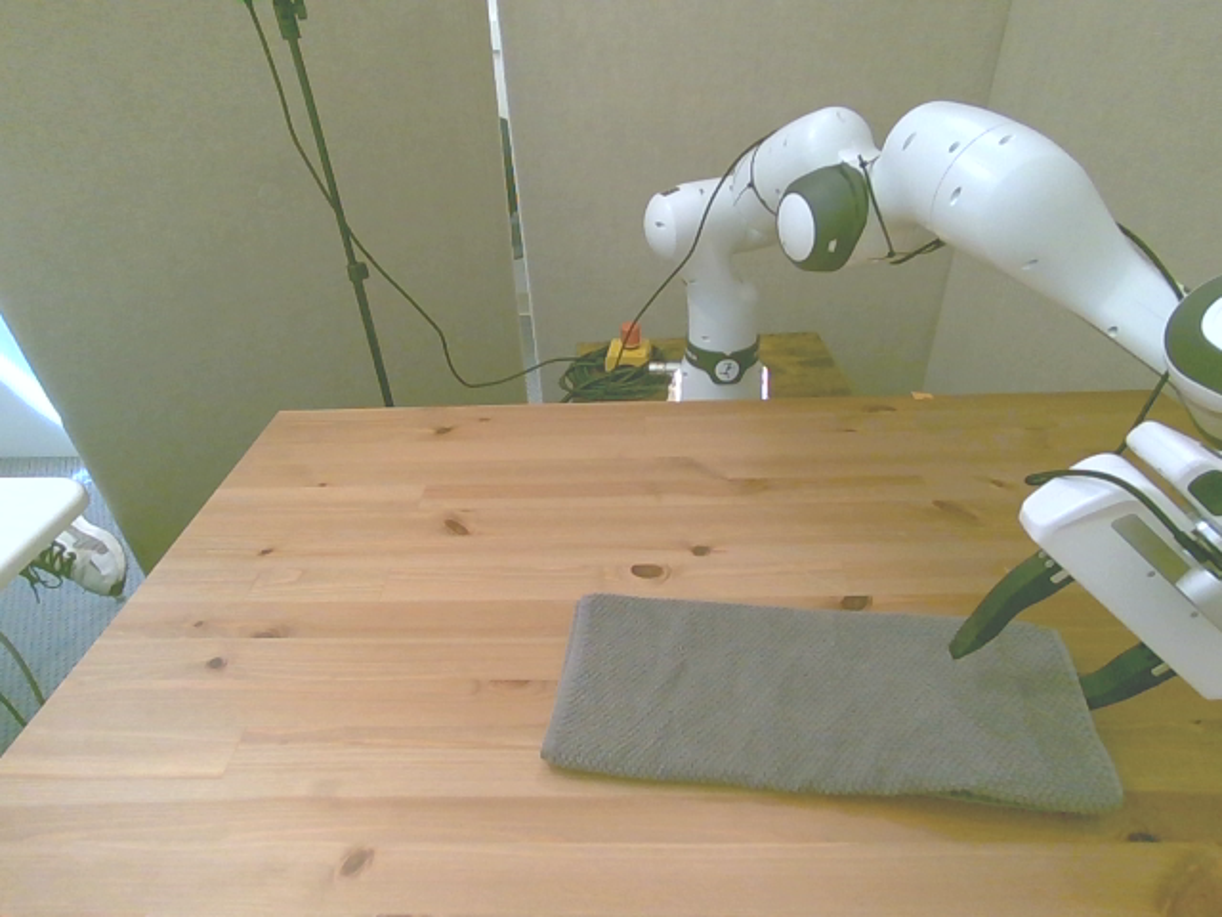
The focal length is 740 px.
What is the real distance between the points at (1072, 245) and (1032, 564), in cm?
28.7
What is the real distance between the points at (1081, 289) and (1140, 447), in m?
0.228
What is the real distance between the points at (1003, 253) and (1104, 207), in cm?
8.0
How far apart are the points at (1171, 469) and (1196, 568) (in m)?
0.084
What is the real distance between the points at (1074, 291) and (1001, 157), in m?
0.131
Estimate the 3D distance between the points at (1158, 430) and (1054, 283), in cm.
22.0
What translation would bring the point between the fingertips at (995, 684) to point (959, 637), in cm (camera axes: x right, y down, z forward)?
-3.1, -3.7, -0.8
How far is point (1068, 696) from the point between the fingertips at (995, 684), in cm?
5.0
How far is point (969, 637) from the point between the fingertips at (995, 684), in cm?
5.2
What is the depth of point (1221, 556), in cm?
46.9
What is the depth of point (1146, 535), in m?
0.470
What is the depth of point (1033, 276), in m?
0.642
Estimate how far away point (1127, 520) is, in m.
0.468
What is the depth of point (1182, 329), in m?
0.491
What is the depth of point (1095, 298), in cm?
63.6
